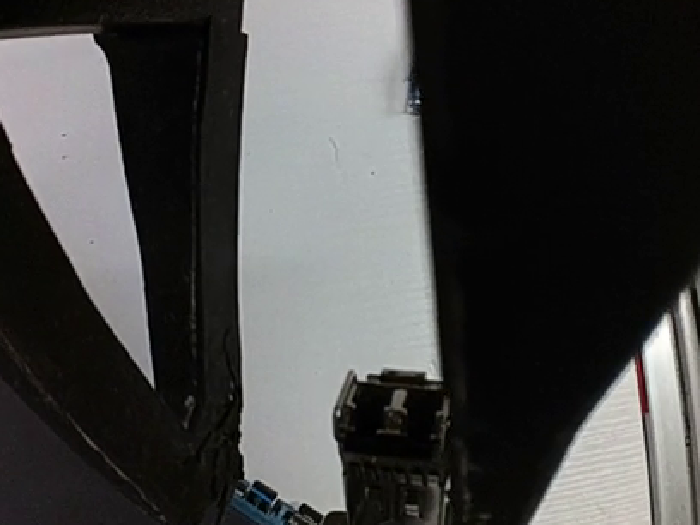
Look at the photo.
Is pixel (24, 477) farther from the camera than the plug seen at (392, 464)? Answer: yes
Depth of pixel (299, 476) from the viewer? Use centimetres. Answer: 28.0 cm
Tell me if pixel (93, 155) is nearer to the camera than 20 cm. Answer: no
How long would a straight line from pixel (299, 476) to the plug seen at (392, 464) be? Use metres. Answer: 0.230 m
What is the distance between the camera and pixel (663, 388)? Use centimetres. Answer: 28.0 cm
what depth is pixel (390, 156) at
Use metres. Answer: 0.311 m
